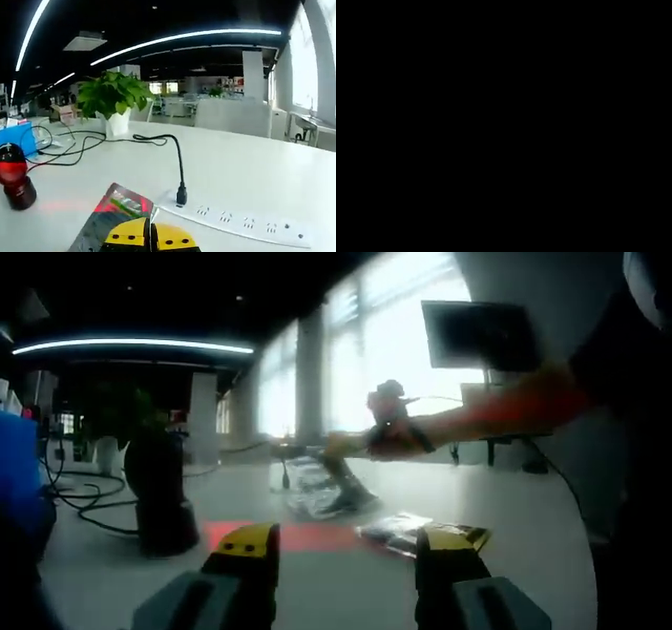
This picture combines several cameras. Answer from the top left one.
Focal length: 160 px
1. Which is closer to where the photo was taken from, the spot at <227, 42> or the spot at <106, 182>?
spot at <106, 182>
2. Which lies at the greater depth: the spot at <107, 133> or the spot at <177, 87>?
spot at <177, 87>
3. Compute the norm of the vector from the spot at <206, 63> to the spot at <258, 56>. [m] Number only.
1.91
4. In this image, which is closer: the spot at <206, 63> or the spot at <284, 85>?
spot at <284, 85>
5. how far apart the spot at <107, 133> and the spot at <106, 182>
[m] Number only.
0.43
